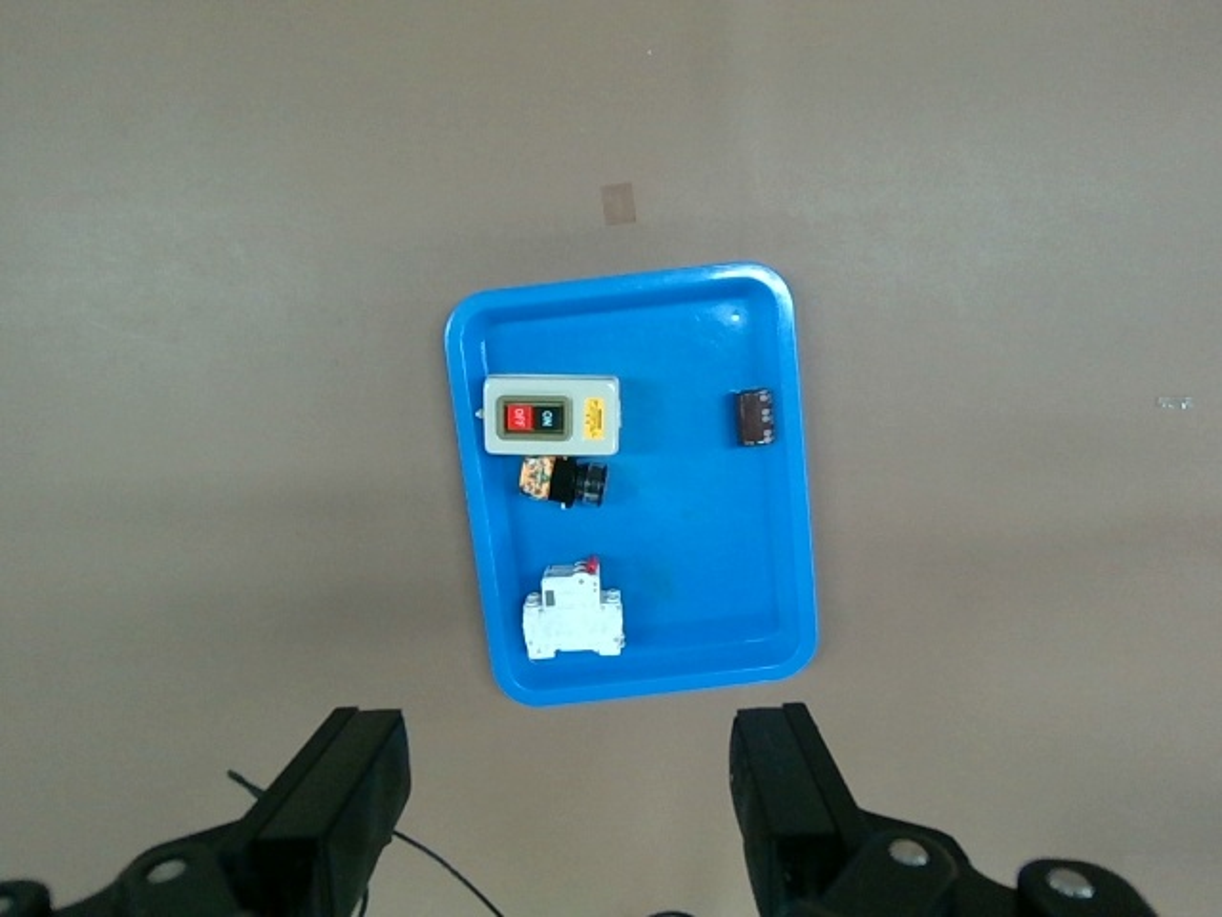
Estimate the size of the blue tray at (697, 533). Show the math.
Physical size: about 33.0 cm
Edges: (613, 278), (660, 692)
Size in pixels = sqrt((660 - 613)^2 + (692 - 278)^2) = 417 px
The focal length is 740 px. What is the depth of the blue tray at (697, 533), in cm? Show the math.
Distance from the camera = focal length * physical size / size in pixels = 740 * 33.0 / 417 = 58.6 cm
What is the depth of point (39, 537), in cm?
60.8
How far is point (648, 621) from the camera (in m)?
0.623
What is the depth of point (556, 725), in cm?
63.8
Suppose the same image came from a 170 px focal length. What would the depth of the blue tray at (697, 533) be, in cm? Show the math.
Distance from the camera = focal length * physical size / size in pixels = 170 * 33.0 / 417 = 13.5 cm
